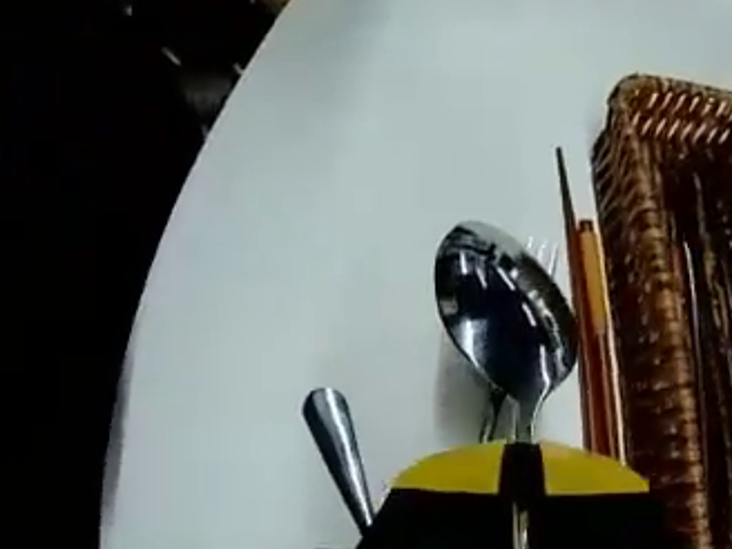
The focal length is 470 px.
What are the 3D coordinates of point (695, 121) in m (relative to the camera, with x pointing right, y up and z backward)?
(0.189, 0.091, -0.216)

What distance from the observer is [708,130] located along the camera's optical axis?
218 millimetres

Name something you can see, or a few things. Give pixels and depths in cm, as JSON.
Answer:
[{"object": "steel spoon", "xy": [498, 304], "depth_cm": 13.1}, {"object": "tray", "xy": [637, 293], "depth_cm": 17.4}]

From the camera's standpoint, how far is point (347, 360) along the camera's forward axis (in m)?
0.213

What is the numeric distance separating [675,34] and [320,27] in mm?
311

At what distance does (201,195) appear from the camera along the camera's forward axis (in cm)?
26.8

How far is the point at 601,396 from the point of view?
17.8cm

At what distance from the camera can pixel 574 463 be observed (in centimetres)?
9.0

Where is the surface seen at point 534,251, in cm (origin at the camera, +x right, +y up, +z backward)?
(8.3, 1.1, -22.3)

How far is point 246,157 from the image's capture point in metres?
0.277

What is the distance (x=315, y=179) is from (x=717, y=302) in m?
0.226

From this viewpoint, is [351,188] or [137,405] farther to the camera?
[351,188]

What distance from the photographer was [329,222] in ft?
0.813

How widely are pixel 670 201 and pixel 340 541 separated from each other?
0.242 metres

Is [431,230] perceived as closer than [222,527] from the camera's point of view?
No

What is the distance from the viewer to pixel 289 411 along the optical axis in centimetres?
20.4

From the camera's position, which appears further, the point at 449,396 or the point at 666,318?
the point at 449,396

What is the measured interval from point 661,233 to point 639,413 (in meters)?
0.075
